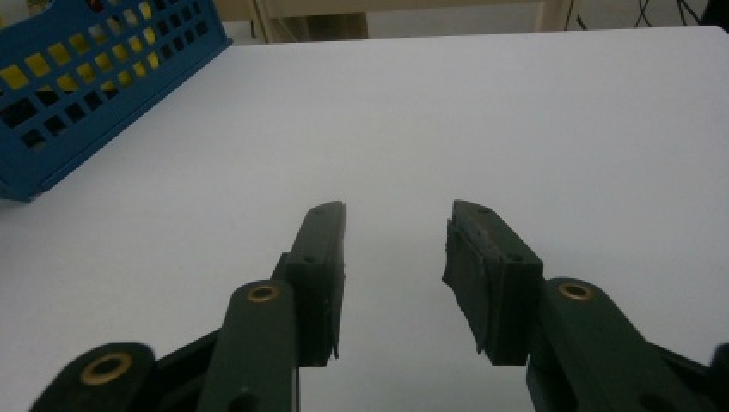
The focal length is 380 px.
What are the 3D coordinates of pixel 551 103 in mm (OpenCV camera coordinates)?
(128, -70, 254)

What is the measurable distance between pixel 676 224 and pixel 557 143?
0.075 m

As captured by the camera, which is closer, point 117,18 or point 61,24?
point 61,24

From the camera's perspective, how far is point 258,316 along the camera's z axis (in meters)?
0.063

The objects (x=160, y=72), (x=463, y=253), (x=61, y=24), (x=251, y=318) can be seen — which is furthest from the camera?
(x=160, y=72)

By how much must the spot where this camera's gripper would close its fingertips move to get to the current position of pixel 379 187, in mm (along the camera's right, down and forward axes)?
(0, -17, 103)

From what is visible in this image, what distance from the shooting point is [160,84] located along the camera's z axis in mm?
338

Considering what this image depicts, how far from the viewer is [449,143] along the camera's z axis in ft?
0.776

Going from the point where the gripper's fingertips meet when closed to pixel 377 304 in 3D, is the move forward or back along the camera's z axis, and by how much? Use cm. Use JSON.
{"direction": "forward", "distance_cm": 5.0}

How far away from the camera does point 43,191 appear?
0.256 meters

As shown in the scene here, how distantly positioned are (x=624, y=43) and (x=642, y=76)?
2.28 inches

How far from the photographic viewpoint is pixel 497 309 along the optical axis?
2.91 inches

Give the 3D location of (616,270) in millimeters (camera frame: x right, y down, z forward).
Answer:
(108, 27, 158)

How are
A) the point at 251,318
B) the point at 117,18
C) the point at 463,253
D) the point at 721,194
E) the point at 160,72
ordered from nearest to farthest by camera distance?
the point at 251,318 → the point at 463,253 → the point at 721,194 → the point at 117,18 → the point at 160,72

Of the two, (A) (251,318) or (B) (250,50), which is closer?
(A) (251,318)

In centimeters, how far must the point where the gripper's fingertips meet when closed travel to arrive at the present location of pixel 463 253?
2.7

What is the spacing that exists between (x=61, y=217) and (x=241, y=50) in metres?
0.249

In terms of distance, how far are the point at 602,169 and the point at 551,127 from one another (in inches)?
1.76

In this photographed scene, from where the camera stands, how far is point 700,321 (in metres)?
0.139

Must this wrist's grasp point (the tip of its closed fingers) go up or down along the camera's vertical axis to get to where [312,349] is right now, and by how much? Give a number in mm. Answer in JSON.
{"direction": "down", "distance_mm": 23}

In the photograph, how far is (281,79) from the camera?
0.335 meters

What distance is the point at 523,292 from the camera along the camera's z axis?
2.83 inches

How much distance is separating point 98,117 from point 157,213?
127 millimetres

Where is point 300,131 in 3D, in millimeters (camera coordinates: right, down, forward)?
(-46, -54, 269)

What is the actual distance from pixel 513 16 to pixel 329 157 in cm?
227.3

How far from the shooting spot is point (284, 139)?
0.866 ft

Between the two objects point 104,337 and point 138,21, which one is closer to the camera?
point 104,337
